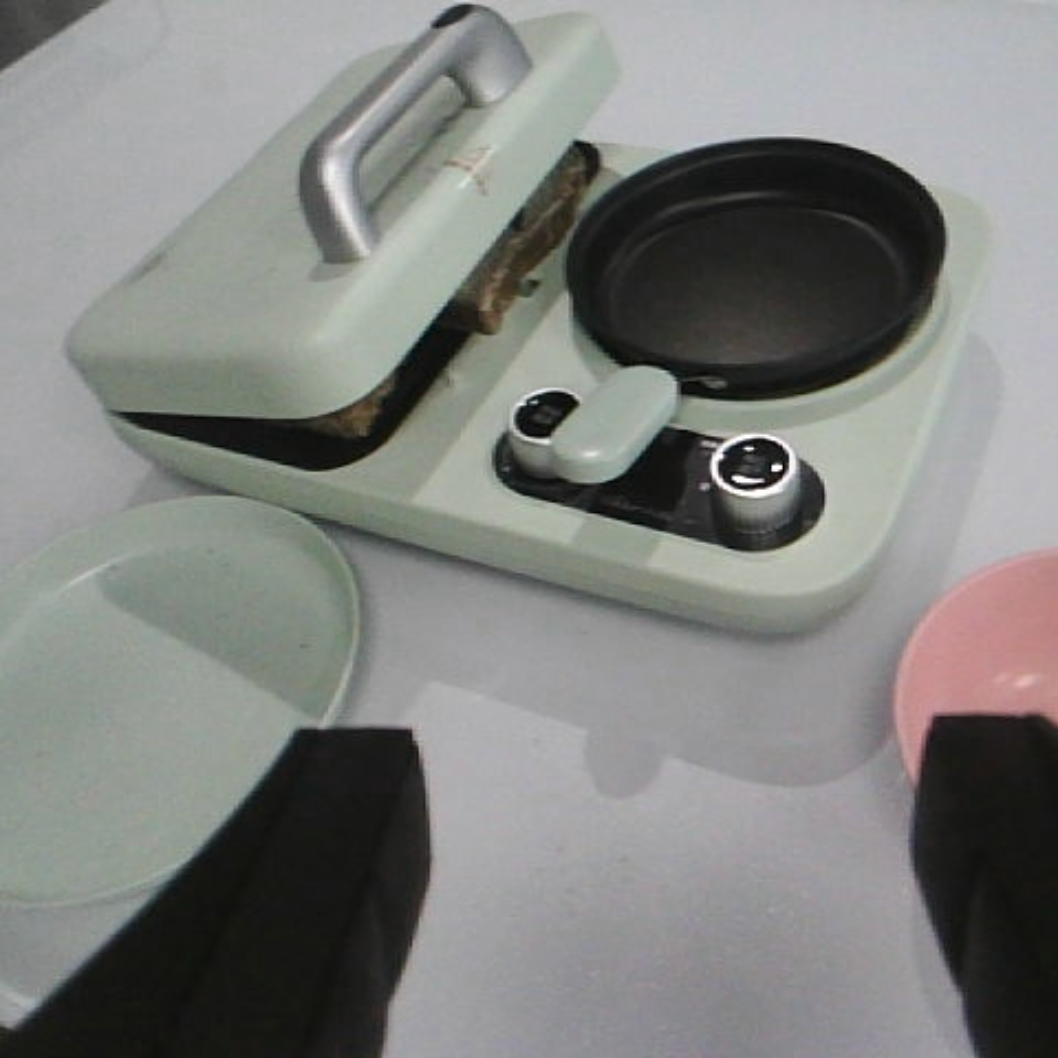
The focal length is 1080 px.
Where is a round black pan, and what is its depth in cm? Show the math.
Position in the image: (748, 265)
Opposite edges: (567, 268), (937, 268)
Apparent size = 937 - 567 = 370 px
Real size ~ 15.8 cm
Depth = focal length * real size / apparent size = 1080 * 15.8 / 370 = 46.1 cm
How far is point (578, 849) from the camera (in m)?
0.382
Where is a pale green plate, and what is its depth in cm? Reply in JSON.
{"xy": [139, 666], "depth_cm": 45.2}
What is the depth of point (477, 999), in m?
0.354
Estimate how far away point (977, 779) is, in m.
0.097
